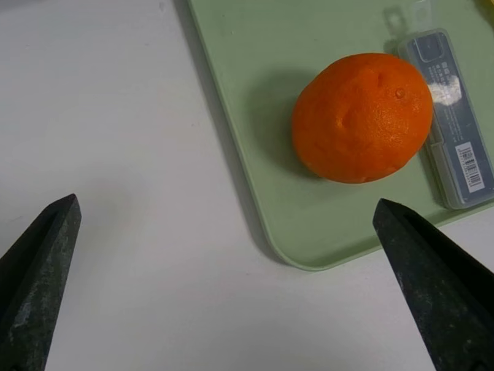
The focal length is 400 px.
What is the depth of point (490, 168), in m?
0.274
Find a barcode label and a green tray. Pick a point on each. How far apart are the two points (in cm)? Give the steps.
Barcode label: pixel (473, 177), depth ≈ 27.1 cm
Green tray: pixel (274, 40), depth ≈ 27.0 cm
Difference in the image plane ≈ 16.7 cm
Depth difference = 27.1 − 27.0 = 0.1 cm
Straight-line distance = √(difference in the image plane² + depth difference²) = √(16.7² + 0.1²) = 16.7 cm
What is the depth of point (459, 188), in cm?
26.9
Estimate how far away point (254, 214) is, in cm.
26.6
